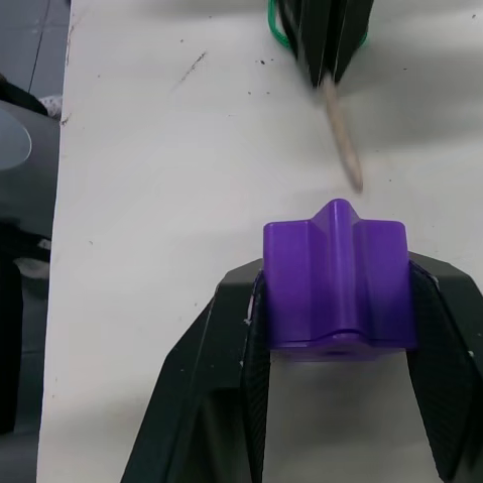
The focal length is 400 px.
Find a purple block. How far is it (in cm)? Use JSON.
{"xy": [337, 275], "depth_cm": 7.7}
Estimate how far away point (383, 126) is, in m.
0.126
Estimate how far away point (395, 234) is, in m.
0.087
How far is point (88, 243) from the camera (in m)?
0.113
